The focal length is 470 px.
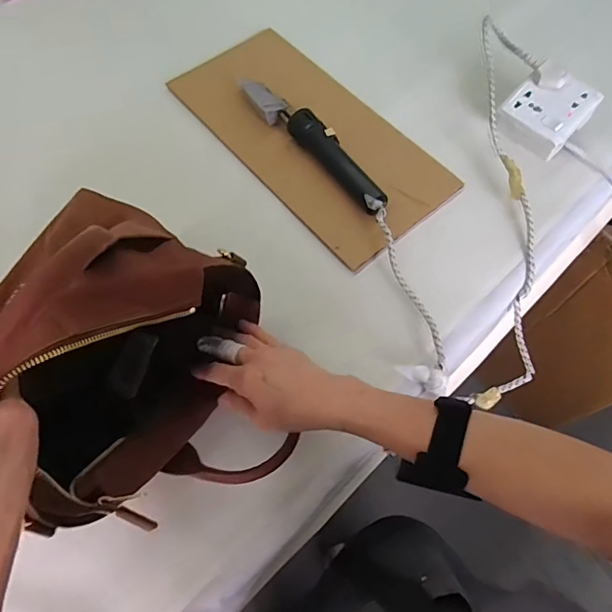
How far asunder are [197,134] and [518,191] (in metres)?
0.415

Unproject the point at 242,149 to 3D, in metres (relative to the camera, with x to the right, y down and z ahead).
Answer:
(-0.082, -0.203, 0.614)

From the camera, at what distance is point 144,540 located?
0.418 meters

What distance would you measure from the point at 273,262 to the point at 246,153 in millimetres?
162

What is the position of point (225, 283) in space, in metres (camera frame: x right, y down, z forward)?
(-0.076, -0.021, 0.445)

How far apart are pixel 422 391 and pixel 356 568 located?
20.4cm

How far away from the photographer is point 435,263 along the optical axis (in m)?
0.563

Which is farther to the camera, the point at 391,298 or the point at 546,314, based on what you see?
the point at 546,314

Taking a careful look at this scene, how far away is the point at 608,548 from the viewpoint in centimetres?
27.5

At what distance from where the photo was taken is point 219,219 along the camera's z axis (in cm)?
57.0

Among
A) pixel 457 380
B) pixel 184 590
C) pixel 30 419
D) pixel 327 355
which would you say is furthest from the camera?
pixel 457 380

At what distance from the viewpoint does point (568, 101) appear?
0.581 meters

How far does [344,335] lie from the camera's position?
522 mm

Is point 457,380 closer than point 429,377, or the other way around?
point 429,377

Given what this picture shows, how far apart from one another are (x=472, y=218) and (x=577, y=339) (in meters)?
0.484

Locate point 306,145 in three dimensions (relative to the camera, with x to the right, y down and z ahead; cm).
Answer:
(0.1, -20.2, 59.5)

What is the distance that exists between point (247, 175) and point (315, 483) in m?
0.372

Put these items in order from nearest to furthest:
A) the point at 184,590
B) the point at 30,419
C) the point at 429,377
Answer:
the point at 30,419, the point at 184,590, the point at 429,377

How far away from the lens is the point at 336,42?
2.766ft

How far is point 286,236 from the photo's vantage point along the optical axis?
559mm

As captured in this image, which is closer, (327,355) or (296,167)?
(327,355)

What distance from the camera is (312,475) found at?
44.9 cm

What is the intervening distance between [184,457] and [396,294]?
0.898ft
